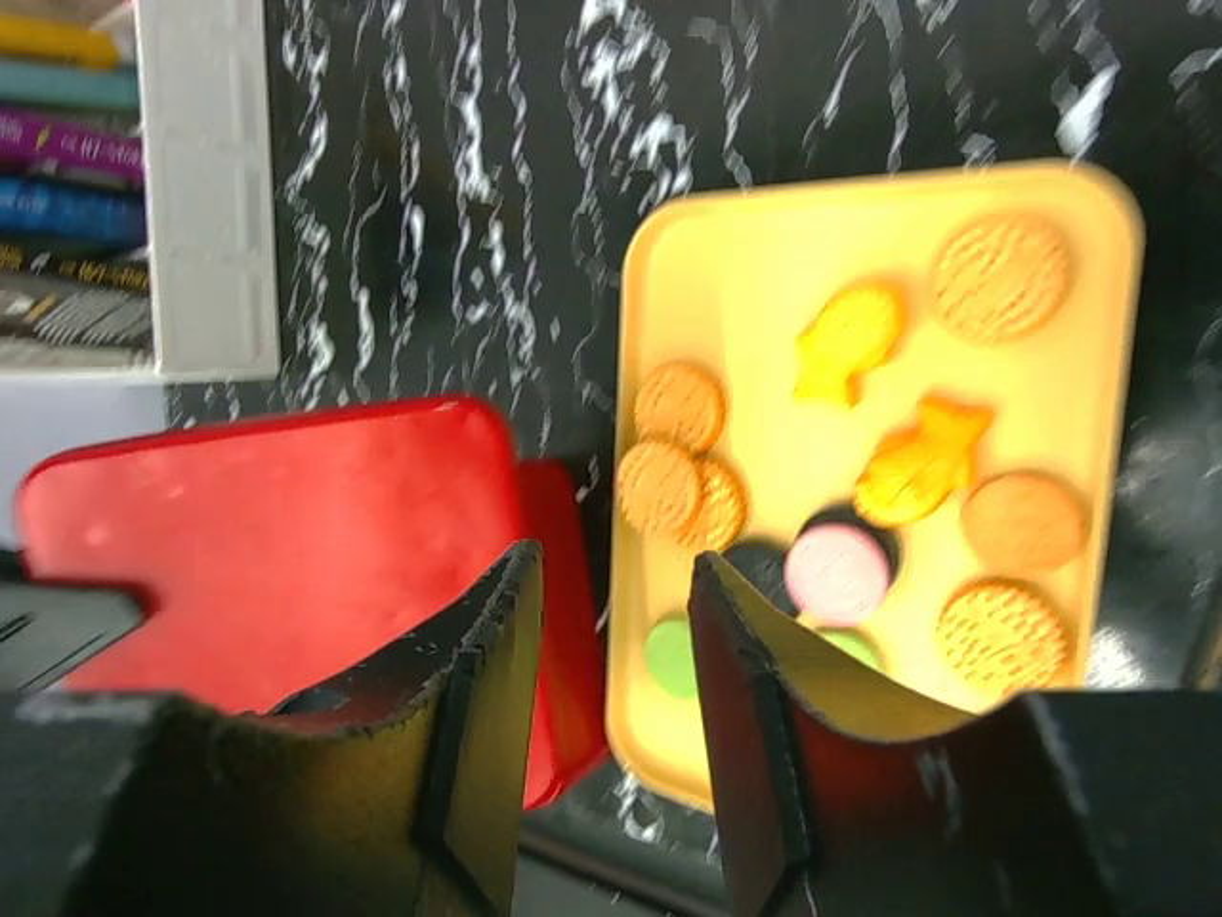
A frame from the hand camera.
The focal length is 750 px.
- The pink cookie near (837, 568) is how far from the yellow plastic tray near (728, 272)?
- 14.9 cm
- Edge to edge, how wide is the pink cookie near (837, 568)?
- I'd say 4.6 cm.
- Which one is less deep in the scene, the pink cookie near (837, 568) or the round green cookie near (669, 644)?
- Looks like the pink cookie.
